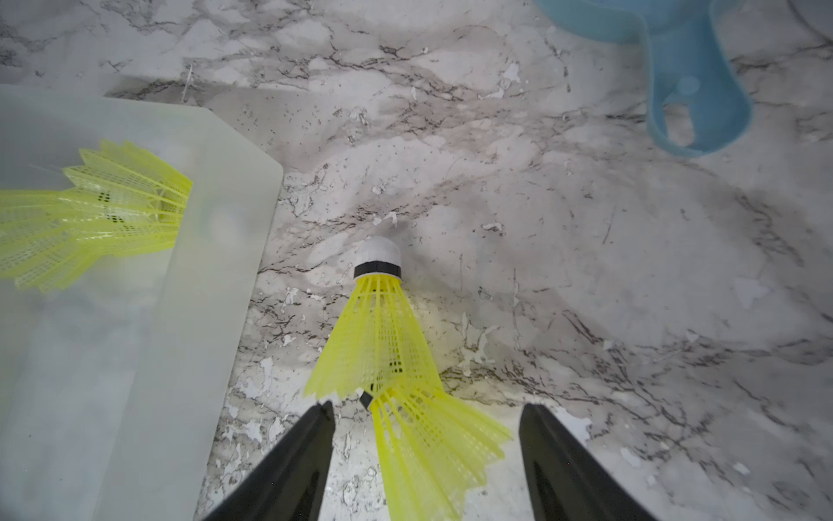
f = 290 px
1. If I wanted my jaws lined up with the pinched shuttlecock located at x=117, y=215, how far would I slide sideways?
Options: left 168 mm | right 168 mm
left 168 mm
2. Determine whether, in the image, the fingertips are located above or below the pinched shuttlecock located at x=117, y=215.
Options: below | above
below
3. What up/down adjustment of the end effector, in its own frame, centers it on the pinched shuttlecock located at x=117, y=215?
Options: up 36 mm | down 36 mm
up 36 mm
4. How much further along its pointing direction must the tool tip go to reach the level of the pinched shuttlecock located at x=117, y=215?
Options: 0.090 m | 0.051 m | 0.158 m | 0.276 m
0.090 m
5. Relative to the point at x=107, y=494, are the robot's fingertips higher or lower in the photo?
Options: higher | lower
higher
